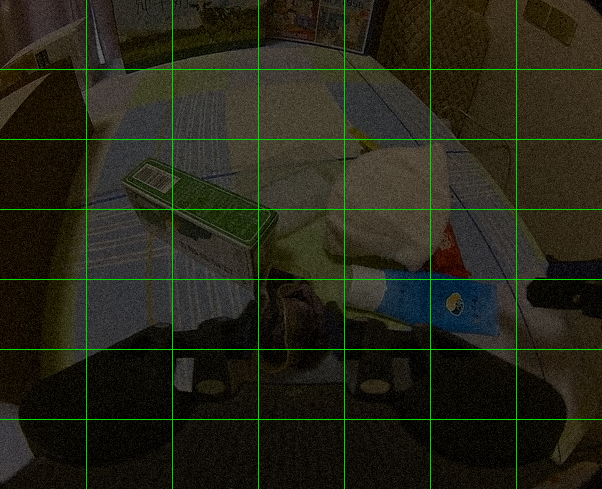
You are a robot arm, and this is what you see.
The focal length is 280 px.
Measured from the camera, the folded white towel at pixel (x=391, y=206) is 16 centimeters away.
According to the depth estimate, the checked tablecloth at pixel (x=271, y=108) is 32 centimeters from the camera.
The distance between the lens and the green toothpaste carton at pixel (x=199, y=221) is 15 centimeters.
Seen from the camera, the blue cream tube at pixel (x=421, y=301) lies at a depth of 16 centimeters.
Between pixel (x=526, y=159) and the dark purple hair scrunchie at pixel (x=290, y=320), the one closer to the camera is the dark purple hair scrunchie at pixel (x=290, y=320).
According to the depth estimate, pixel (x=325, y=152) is 28 centimeters from the camera.
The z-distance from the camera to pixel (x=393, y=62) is 55 centimeters.
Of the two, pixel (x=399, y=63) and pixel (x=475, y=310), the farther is pixel (x=399, y=63).
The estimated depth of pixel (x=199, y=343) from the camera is 8 centimeters.
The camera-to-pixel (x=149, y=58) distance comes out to 39 centimeters.
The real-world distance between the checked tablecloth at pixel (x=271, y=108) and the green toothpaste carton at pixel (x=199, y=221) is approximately 23 centimeters.
